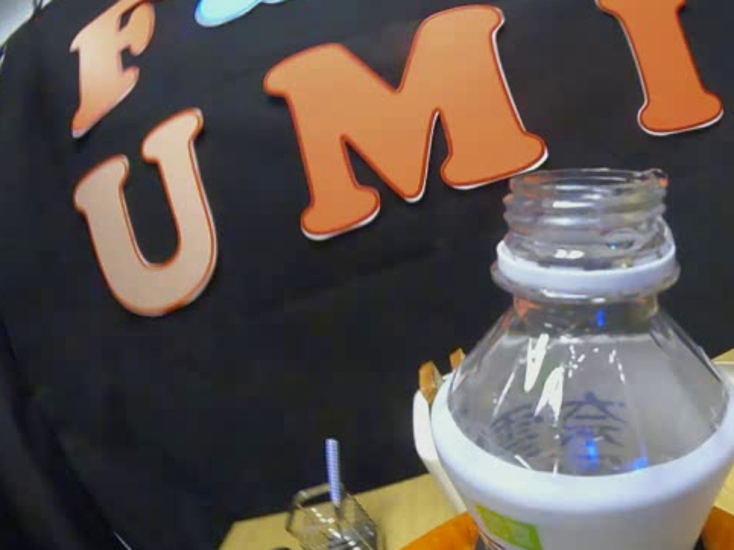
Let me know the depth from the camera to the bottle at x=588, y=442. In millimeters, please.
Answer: Depth: 67 mm.
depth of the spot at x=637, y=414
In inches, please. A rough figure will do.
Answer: Estimated at 3 in.
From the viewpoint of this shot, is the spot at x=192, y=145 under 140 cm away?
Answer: Yes
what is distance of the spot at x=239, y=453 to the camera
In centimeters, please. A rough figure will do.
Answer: Around 77 cm.
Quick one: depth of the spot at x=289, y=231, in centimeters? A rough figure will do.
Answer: Around 73 cm.
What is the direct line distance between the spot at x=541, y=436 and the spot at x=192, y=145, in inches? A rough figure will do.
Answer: ~31 in
